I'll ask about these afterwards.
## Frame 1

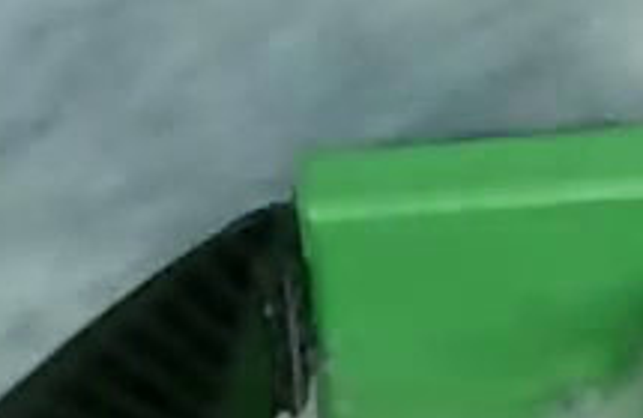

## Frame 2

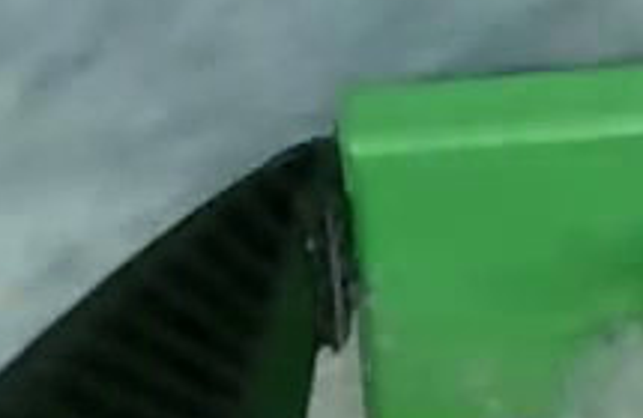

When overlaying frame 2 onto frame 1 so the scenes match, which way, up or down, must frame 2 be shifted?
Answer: down
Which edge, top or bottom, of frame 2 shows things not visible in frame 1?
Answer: bottom
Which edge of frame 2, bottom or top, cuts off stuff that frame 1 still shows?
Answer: top
